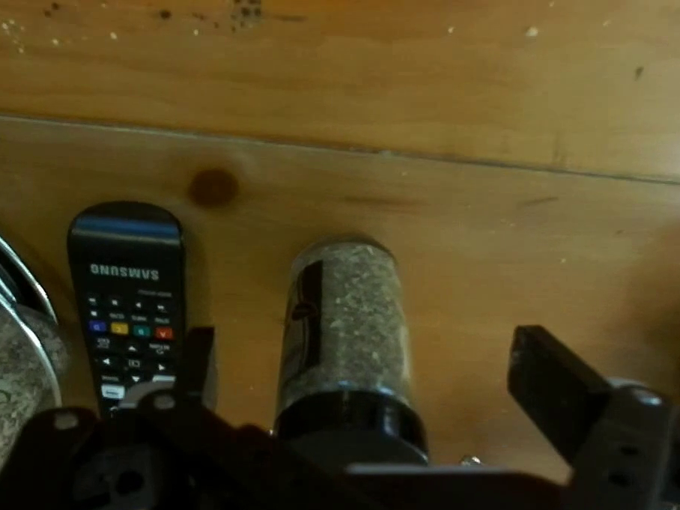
Query: Set the gripper width for the black remote: how wide is it?
Result: 0.044 m.
Query: closer one? the jar / the black remote
Result: The jar.
